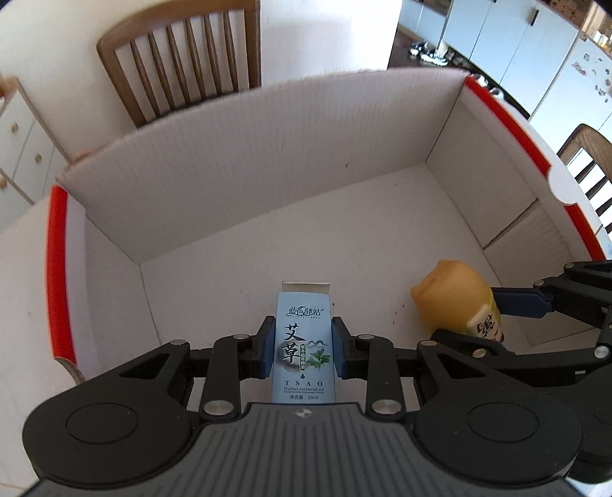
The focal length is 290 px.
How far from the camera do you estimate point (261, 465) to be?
0.042m

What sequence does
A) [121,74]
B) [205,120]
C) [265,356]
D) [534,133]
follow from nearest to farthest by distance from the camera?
[265,356] < [205,120] < [534,133] < [121,74]

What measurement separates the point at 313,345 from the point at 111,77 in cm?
85.5

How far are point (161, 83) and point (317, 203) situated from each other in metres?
0.791

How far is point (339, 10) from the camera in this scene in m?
0.695

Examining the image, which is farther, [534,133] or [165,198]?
[534,133]

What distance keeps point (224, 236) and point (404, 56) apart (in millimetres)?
2423

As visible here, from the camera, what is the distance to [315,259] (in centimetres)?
21.0

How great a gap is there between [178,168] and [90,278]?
0.077 m

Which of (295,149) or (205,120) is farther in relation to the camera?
(295,149)

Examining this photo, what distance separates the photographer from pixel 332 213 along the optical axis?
8.92 inches

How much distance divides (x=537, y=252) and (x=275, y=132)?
20.2 centimetres

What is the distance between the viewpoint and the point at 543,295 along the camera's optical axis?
0.125m

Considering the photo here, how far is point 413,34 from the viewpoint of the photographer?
1.899 m

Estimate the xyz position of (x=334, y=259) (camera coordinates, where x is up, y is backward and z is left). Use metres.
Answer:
(-0.003, -0.211, -0.022)

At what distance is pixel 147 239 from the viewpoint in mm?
180

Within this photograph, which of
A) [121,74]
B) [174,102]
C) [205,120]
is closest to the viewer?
[205,120]

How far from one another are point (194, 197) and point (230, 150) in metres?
0.041

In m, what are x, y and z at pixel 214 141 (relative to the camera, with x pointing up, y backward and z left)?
(0.061, -0.141, 0.048)

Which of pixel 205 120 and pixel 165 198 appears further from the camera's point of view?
pixel 165 198

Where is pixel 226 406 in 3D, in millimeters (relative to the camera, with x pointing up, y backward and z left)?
(-37, -60, 19)

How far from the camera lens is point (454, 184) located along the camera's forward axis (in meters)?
0.227

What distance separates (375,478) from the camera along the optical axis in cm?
3.9
